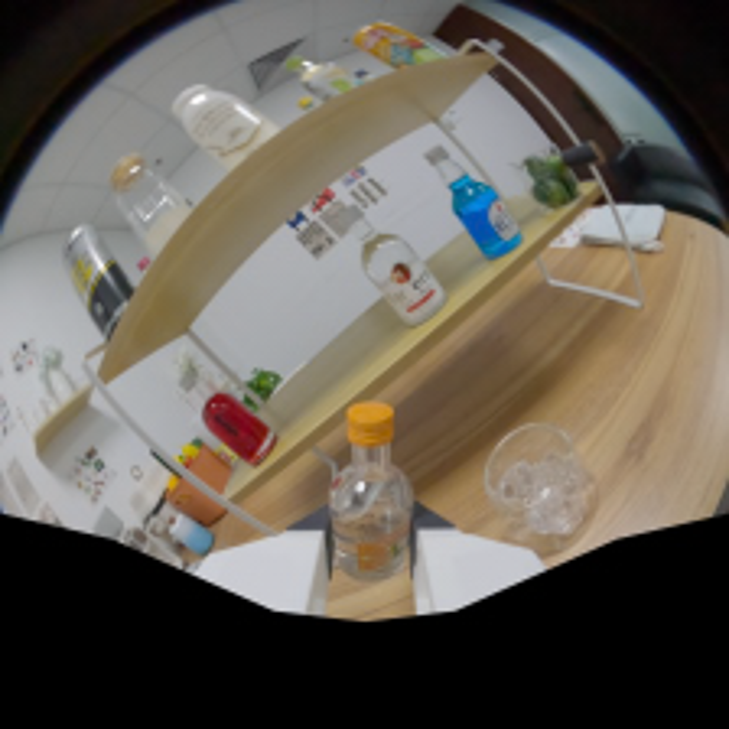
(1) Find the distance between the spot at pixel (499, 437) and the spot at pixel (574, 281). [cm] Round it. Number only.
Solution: 29
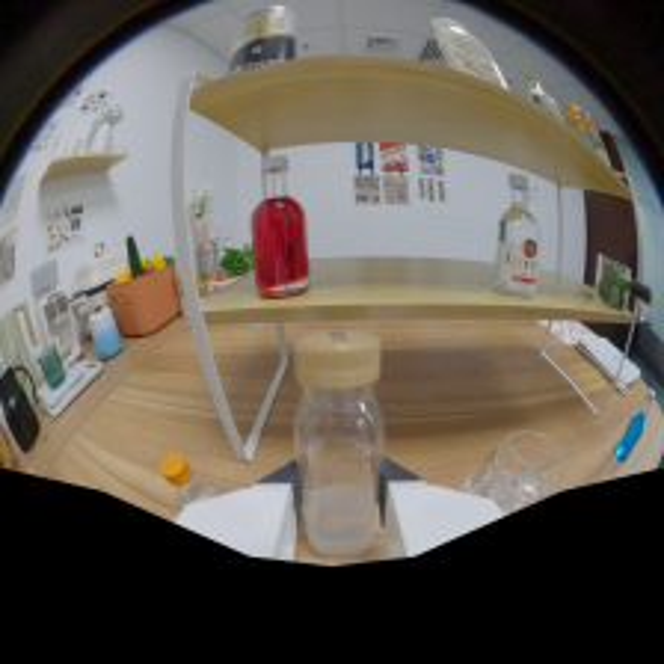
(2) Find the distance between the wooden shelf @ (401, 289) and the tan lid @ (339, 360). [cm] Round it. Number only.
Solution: 11
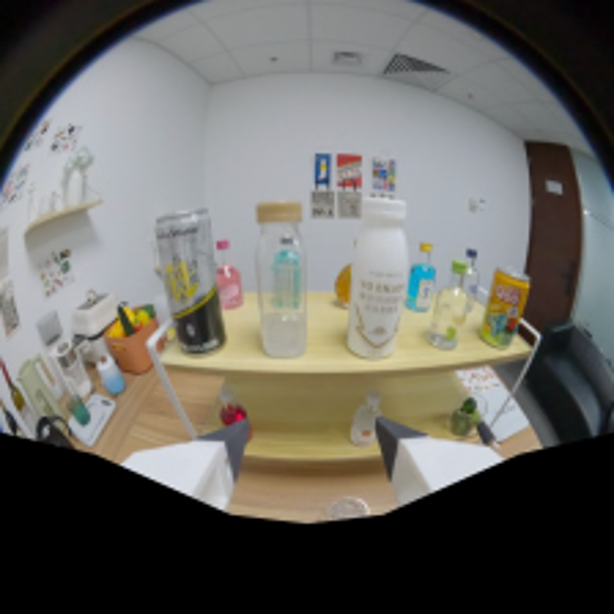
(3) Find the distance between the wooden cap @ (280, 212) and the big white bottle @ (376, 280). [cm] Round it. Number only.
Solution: 10
